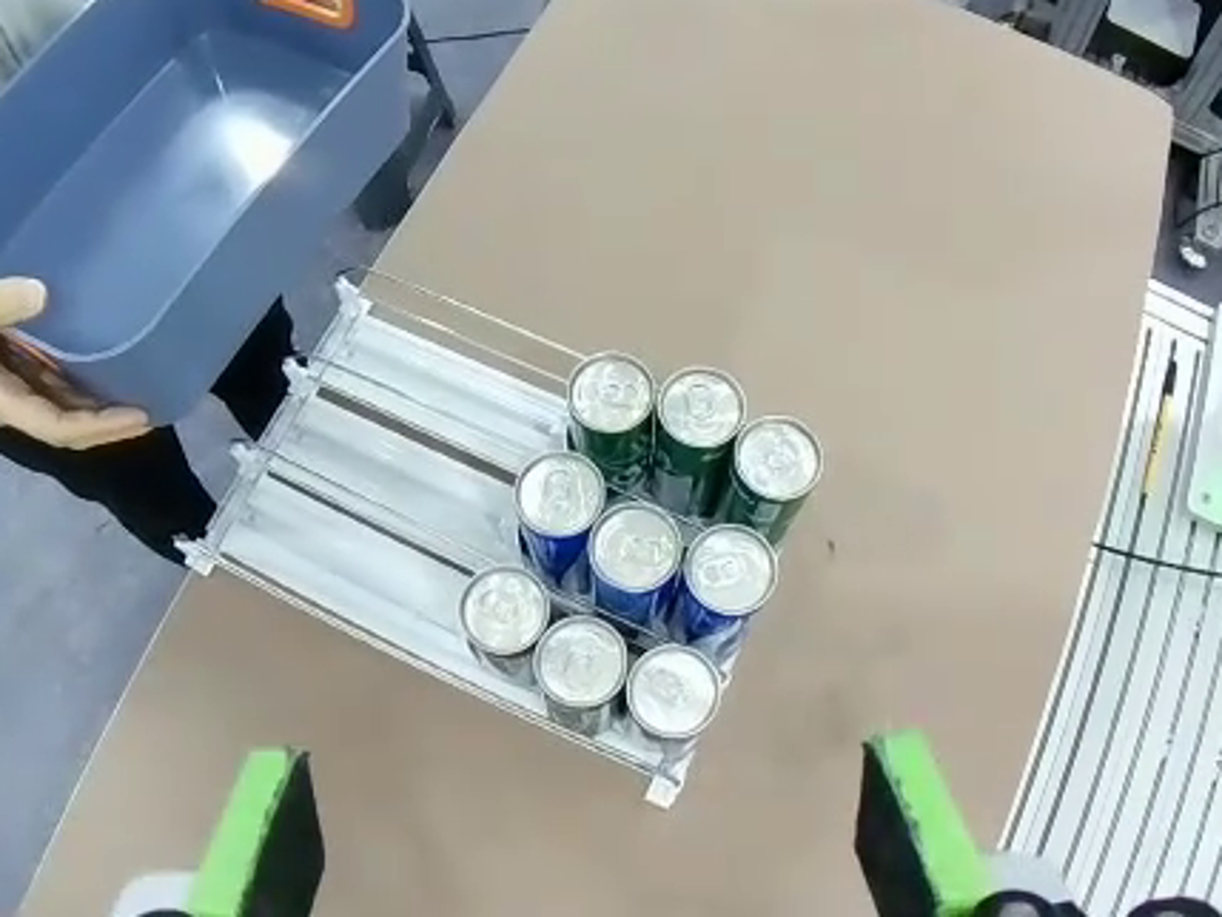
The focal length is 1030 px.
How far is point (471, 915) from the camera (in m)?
0.613
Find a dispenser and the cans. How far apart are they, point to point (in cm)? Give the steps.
Dispenser: pixel (374, 477), depth ≈ 72.2 cm
Cans: pixel (645, 562), depth ≈ 55.6 cm
Difference in the image plane ≈ 18.8 cm
Depth difference = 72.2 - 55.6 = 16.6 cm
Total distance = sqrt(difference in the image plane^2 + depth difference^2) = sqrt(18.8^2 + 16.6^2) = 25.1 cm
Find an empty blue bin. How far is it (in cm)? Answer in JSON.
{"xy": [143, 177], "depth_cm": 57.9}
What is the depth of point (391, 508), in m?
0.713
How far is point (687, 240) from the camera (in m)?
0.798
